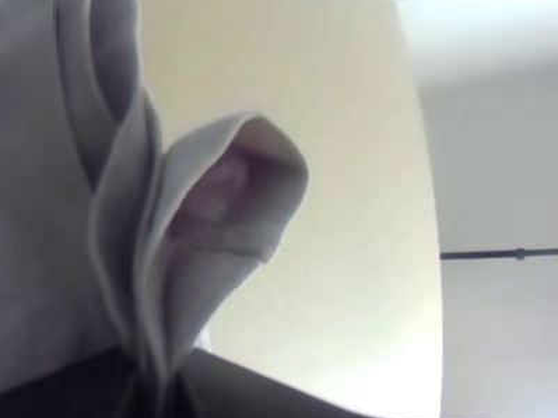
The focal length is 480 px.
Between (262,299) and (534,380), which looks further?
(534,380)

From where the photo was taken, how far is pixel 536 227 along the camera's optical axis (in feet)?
4.346

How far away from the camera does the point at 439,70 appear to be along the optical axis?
1468 millimetres

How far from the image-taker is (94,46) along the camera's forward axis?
13.1cm

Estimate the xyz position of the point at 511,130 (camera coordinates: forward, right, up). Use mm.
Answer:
(1404, 754, 245)

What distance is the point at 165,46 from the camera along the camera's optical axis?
0.849ft

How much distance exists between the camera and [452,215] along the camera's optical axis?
59.82 inches

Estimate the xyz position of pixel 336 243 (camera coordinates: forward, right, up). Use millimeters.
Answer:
(382, 46, -27)

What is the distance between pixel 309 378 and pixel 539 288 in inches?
48.90

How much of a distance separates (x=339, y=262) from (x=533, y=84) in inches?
51.60

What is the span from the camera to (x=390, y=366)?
18.11 inches

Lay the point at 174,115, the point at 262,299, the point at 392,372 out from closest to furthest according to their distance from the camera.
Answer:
the point at 174,115
the point at 262,299
the point at 392,372

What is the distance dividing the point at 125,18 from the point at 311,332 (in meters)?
0.269

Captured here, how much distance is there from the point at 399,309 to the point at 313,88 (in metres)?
0.238

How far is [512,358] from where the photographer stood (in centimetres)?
133.8

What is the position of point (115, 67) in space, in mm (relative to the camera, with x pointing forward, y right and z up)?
(132, -47, 42)

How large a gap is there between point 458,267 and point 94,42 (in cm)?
151.1

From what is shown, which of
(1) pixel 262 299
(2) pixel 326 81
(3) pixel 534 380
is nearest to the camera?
(1) pixel 262 299

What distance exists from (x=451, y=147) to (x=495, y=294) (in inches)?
19.13

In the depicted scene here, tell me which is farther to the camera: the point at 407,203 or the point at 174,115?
the point at 407,203

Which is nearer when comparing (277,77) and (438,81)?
(277,77)

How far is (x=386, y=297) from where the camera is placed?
1.491ft

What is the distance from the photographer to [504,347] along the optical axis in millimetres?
1362
